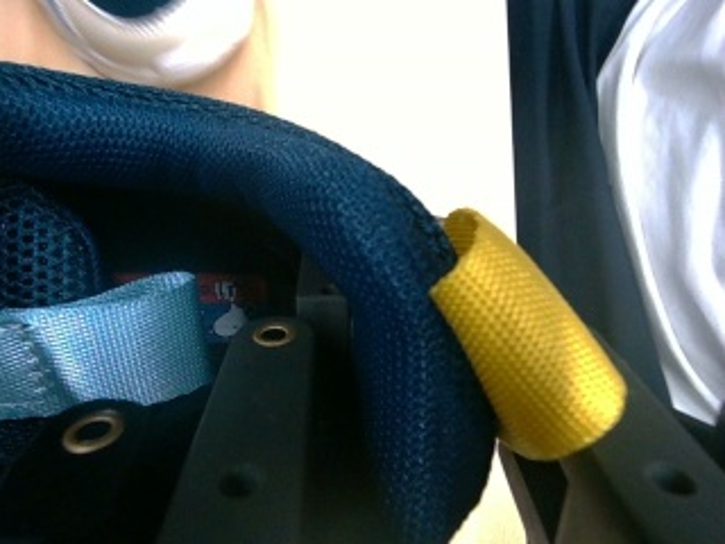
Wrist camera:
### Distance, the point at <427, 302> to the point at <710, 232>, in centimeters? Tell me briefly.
About 23.5cm, straight-line.

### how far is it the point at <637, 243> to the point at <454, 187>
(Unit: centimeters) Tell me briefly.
10.7cm

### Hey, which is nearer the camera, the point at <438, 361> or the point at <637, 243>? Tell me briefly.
The point at <438, 361>, I think.

